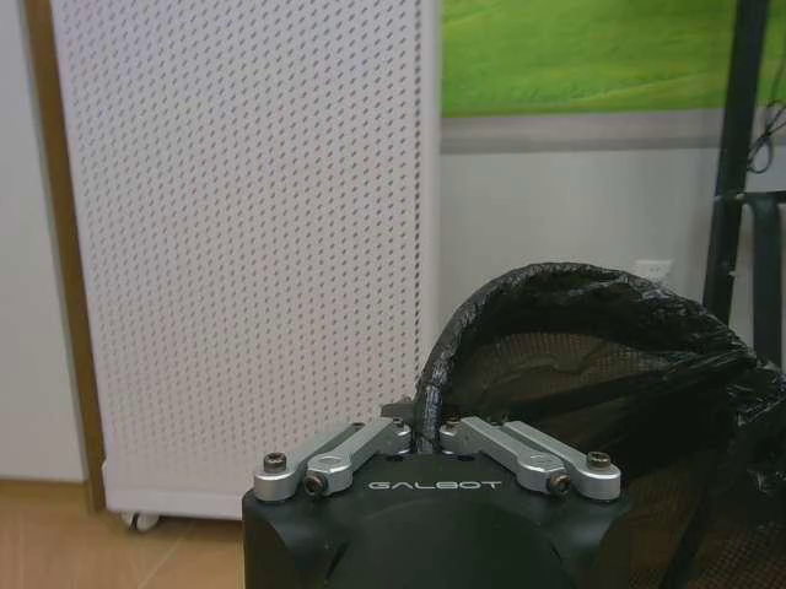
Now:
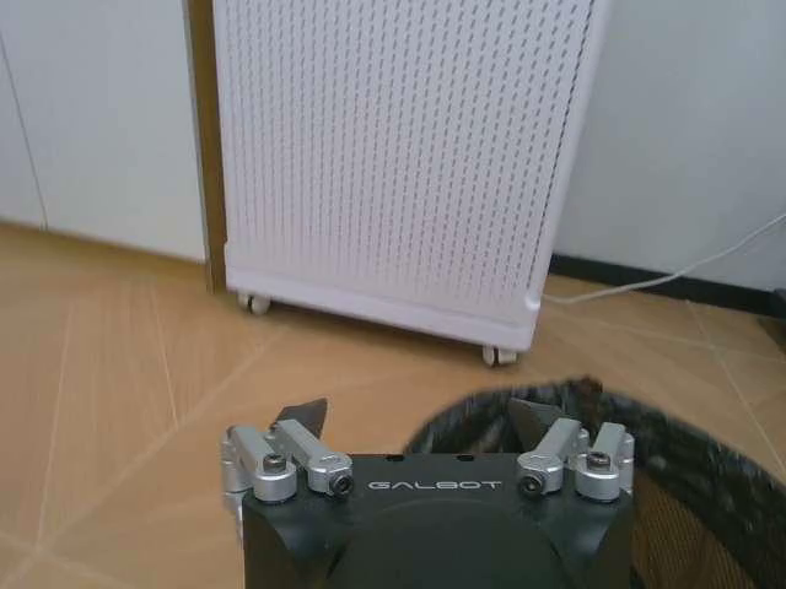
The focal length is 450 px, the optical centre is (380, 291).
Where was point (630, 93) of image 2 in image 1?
[485, 258]
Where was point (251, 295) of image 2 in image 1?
[135, 513]
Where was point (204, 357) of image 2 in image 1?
out of view
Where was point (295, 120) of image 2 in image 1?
[165, 342]
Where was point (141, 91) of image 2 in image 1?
[7, 321]
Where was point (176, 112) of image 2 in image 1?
[46, 337]
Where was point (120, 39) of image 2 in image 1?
out of view
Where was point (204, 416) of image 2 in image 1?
out of view
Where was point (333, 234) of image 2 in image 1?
[216, 444]
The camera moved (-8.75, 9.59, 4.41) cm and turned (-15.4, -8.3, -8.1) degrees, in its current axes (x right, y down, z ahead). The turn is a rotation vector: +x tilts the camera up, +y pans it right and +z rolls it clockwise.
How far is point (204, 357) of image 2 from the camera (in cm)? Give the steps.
In image 1: out of view, so can't triangulate
Depth by eye ≈ 73.8 cm
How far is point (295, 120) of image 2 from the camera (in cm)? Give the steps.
In image 1: (165, 342)
Lens distortion: small
Corrected for the turn = (165, 342) rotated by (15.4, 8.3, 8.1) degrees = (242, 196)
Parallax in y = 196 - 120 = 76 px
Pixels from centre = 196 - 291 = -95 px
Depth = (focal length · move down - pixels from centre · move ahead) / parallax = (450 · 9.59 - (-95) · 4.41) / 76 = (4315.5 - (-418.95)) / 76 = 4734.45 / 76 = 62.3 cm
